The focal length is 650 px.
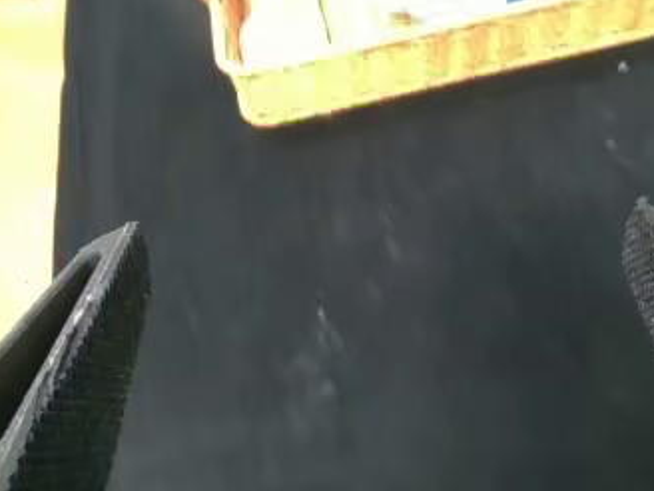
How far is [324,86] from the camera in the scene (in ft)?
1.705

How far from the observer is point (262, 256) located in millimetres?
505

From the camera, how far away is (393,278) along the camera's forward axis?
475mm

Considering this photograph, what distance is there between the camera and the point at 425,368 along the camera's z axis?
1.444 ft

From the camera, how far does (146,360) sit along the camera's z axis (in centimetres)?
48.0

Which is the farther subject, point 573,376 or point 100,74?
point 100,74

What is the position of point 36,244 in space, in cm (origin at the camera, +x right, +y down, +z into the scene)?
(-72.6, -0.2, 161.7)

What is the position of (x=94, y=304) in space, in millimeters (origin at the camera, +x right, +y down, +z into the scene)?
(-35, 9, 97)

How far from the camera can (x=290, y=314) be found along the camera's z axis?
477 mm

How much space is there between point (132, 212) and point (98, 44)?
0.217 meters

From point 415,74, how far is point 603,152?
0.158m

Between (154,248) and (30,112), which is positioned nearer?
(154,248)

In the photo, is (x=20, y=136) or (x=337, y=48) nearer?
(x=337, y=48)

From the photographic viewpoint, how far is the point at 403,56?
0.501 m

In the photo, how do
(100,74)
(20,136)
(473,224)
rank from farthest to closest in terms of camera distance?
1. (20,136)
2. (100,74)
3. (473,224)

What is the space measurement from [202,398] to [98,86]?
1.113ft

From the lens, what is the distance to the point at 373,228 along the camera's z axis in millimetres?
499

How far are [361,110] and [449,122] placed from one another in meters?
0.076

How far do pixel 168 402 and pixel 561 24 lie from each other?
408 millimetres

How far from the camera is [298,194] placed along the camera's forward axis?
20.73 inches

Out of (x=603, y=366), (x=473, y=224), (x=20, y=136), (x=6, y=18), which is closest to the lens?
(x=603, y=366)

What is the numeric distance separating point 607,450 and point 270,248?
0.275 m

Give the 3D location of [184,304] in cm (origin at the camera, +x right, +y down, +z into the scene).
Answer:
(-10.9, 4.5, 49.6)
